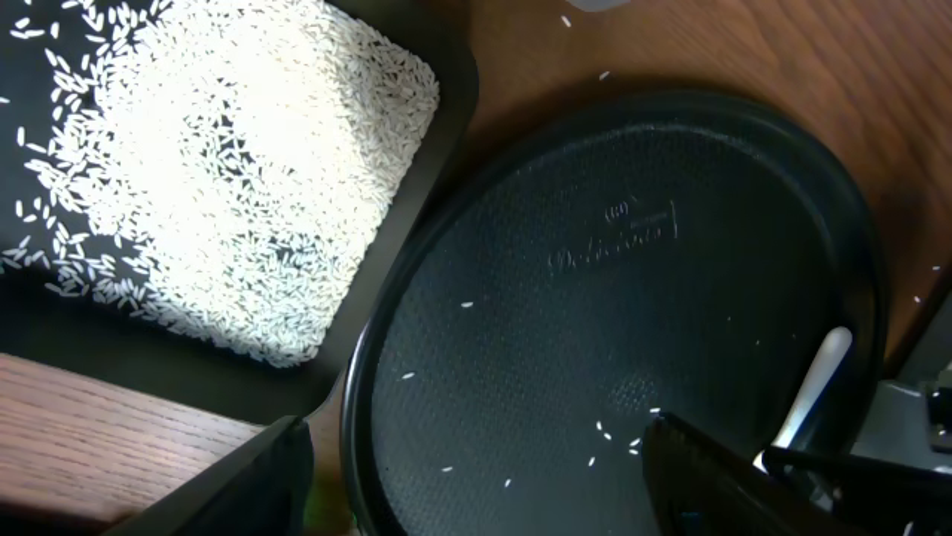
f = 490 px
Query: how far forward must the claw go to be level with the rice at (229, 164)
A) 0.139 m
B) 0.065 m
Result: A
Query: What's the lateral misalignment of the rice at (229, 164) relative to the jaws?
A) 0.110 m to the right
B) 0.110 m to the left
Result: B
Query: Right or left: which way to slide the gripper toward the black tray at (70, 334)?
A) left
B) right
Result: A
Query: Per the end effector's camera, does it need to go up or down to point at the rice at (229, 164)?
A) down
B) up
Result: B
Query: How far back from the lens is the black tray at (70, 334)?
A) 0.395 m
B) 0.775 m
C) 1.522 m
D) 0.201 m
Result: D
